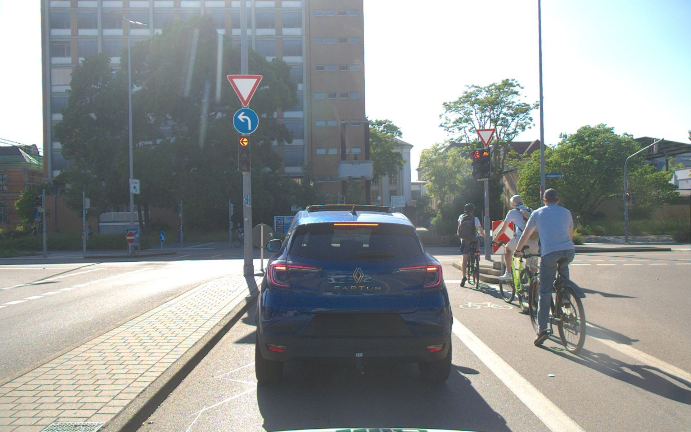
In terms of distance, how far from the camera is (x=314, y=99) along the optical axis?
261 ft

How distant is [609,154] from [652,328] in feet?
122

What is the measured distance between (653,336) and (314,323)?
503 centimetres

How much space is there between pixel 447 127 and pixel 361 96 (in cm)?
1445

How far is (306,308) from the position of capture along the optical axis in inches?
190

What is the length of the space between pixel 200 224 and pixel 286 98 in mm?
16921

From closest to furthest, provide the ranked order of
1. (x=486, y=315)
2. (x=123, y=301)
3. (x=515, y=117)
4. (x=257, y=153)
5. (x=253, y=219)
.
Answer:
(x=486, y=315) < (x=123, y=301) < (x=257, y=153) < (x=253, y=219) < (x=515, y=117)

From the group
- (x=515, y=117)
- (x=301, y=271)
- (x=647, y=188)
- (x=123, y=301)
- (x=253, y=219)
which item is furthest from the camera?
(x=515, y=117)

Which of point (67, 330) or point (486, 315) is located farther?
point (486, 315)

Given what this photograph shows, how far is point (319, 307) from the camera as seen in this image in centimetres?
483

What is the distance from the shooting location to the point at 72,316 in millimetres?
9181

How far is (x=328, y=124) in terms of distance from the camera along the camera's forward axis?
262 ft

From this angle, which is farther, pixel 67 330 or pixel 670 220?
pixel 670 220

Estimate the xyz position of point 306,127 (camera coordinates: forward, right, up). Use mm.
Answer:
(79382, -6146, 11055)

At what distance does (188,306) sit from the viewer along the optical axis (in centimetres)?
902

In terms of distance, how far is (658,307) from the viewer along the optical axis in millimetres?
9717

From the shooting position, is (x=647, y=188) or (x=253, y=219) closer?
(x=647, y=188)

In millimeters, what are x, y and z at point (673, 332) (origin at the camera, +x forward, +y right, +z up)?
(7829, 4344, -1535)

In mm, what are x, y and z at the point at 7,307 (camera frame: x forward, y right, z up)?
(10601, -6279, -1647)

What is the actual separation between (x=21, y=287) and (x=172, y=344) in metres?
9.87

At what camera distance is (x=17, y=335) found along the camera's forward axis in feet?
25.4

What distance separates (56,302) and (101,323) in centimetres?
327

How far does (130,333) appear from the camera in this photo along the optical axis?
6892 millimetres
